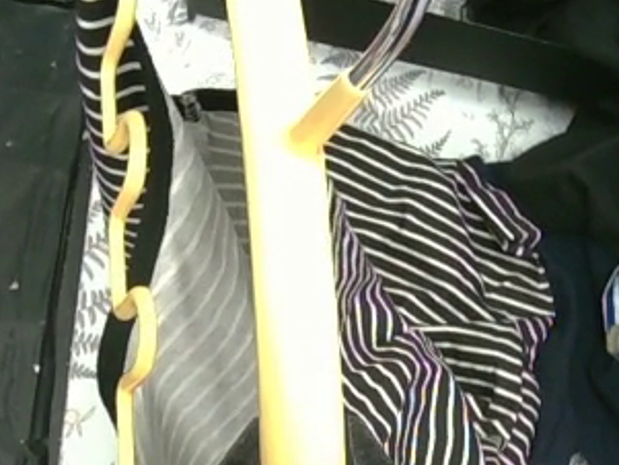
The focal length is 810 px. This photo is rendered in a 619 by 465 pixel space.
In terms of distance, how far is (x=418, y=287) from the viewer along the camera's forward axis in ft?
1.573

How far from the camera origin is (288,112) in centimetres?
11.4

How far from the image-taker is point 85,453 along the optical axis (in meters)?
0.447

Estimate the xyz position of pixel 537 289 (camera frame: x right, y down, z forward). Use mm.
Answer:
(137, 35, 485)

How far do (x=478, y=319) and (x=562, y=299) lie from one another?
0.056 metres

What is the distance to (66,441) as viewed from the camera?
44.8 cm

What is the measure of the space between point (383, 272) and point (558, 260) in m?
0.108

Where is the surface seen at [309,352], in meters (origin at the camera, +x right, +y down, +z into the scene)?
(0.000, 0.016, 0.105)

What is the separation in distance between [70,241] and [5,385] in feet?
0.309

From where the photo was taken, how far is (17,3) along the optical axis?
0.540 meters

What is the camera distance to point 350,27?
0.513 m

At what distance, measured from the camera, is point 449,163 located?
1.725 ft

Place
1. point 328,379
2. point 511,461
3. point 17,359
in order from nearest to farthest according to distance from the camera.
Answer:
1. point 328,379
2. point 511,461
3. point 17,359

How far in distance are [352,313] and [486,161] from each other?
0.578 ft

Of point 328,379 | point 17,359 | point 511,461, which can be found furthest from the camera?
point 17,359

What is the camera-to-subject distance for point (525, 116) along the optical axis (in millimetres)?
574

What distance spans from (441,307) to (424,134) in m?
0.138

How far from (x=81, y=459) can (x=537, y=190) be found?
308 mm

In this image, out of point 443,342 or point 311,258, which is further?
point 443,342

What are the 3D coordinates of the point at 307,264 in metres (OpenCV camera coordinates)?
(0.000, 0.004, 0.108)

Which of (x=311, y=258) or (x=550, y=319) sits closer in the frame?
(x=311, y=258)

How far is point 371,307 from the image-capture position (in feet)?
1.463
